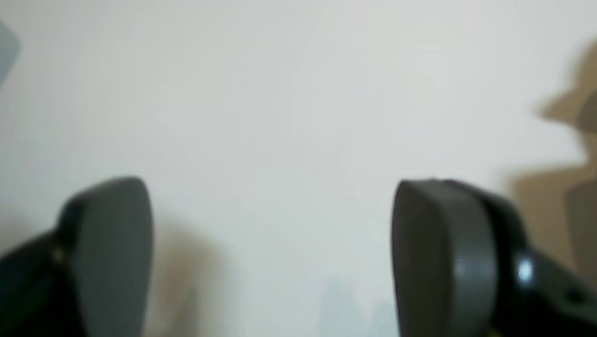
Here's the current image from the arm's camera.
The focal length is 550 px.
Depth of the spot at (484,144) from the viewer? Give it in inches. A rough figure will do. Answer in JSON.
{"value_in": 8}

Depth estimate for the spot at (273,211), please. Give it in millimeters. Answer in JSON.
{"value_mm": 232}

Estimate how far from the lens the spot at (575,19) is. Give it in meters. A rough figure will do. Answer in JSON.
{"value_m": 0.19}

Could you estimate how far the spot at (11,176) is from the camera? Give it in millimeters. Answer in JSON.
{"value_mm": 299}

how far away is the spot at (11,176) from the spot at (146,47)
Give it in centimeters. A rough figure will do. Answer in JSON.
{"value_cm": 11}

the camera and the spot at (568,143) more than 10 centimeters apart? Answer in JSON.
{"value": true}

